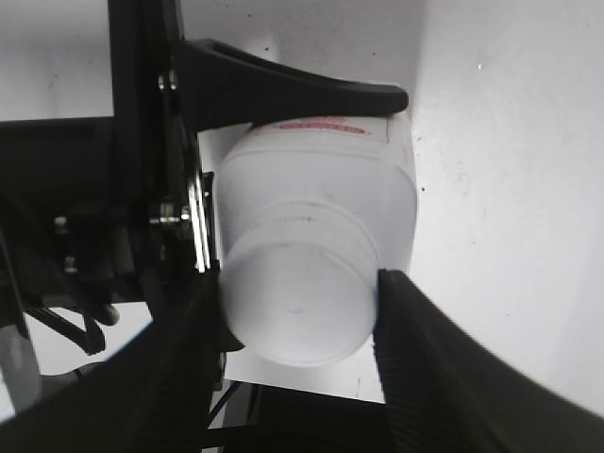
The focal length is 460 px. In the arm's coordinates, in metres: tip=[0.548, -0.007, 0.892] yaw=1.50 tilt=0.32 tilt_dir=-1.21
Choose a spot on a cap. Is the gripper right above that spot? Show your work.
Cap: pixel (296, 302)
Going straight down, the gripper lands at: (299, 306)
Gap right in the image ≈ 0.002 m
Gap up in the image ≈ 0.012 m
Image right, in the arm's axes = (cos(yaw), sin(yaw)) = (cos(1.50), sin(1.50)) = (0.071, 0.997)
Image up, in the arm's axes = (-sin(yaw), cos(yaw)) = (-0.997, 0.071)
Move = gap right × image right + gap up × image up = 0.002 × (0.071, 0.997) + 0.012 × (-0.997, 0.071) = (-0.012, 0.003) m
Target = tip + move = (0.548, -0.007) + (-0.012, 0.003) = (0.536, -0.004) m
Length of the move = √((-0.012)² + 0.003²) = 0.012 m
Lined up (within 0.02 m)? 0.012 < 0.02, so yes
